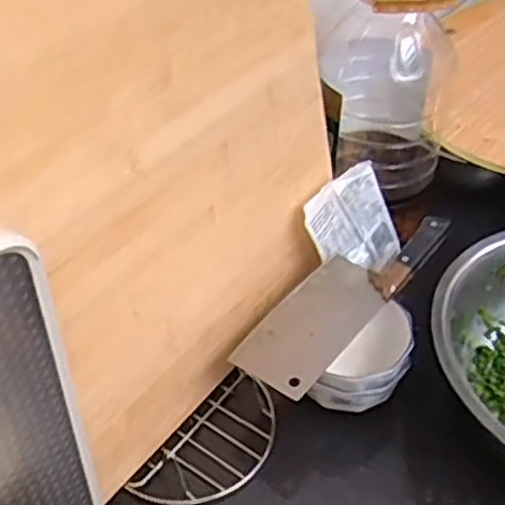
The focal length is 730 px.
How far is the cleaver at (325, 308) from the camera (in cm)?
74.9
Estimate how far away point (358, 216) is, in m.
0.84
